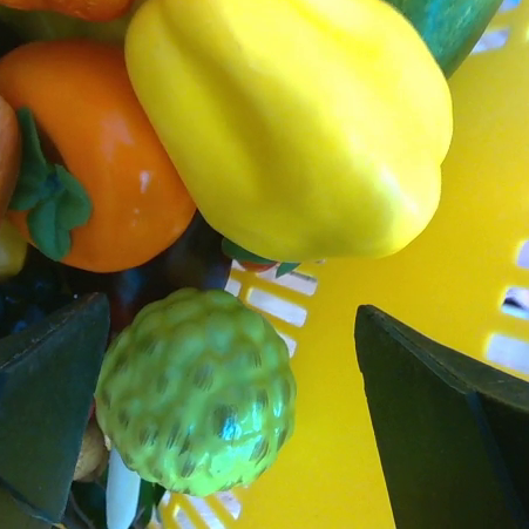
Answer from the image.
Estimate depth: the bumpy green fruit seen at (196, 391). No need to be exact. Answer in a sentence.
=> The distance from the camera to the bumpy green fruit seen at (196, 391) comes out to 15 cm.
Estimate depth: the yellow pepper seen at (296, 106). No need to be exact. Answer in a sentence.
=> The distance from the camera to the yellow pepper seen at (296, 106) comes out to 10 cm.
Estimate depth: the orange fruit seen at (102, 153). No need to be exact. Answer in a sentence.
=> The distance from the camera to the orange fruit seen at (102, 153) comes out to 13 cm.
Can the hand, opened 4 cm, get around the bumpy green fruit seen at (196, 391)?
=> no
